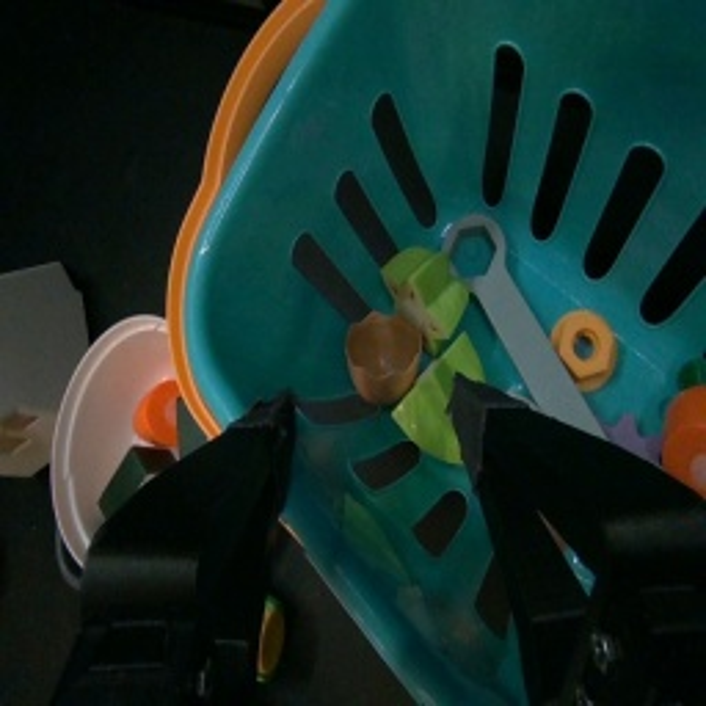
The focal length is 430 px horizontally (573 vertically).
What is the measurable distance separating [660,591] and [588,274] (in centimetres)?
19.9

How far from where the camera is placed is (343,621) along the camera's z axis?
0.860 ft

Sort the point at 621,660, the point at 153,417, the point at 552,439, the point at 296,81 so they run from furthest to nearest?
the point at 153,417 → the point at 296,81 → the point at 552,439 → the point at 621,660

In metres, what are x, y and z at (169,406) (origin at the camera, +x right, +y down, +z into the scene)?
(-0.126, 0.027, 0.297)

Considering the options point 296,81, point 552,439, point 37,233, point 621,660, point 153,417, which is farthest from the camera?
point 37,233

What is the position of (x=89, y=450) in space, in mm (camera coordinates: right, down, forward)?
(-179, 49, 292)

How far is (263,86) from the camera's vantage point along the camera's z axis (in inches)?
7.41

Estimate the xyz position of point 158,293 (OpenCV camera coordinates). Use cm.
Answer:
(-16.4, -3.9, 36.6)

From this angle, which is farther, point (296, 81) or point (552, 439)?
point (296, 81)

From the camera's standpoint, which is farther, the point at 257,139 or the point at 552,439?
the point at 257,139

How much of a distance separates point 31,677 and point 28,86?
464 millimetres

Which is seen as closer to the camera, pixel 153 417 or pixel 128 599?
pixel 128 599

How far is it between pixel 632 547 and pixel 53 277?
16.29 inches

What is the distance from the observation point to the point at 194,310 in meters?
0.166

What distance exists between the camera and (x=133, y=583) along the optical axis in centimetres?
7.0

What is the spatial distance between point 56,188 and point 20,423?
0.235 meters

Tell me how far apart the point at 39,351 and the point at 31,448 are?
0.058 metres

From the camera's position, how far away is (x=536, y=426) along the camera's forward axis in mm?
104

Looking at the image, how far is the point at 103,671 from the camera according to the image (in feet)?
0.215

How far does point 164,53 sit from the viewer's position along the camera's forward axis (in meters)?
0.428

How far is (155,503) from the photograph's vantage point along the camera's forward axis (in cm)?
8.1

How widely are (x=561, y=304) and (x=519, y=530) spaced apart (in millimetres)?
167

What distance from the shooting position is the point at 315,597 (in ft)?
0.889
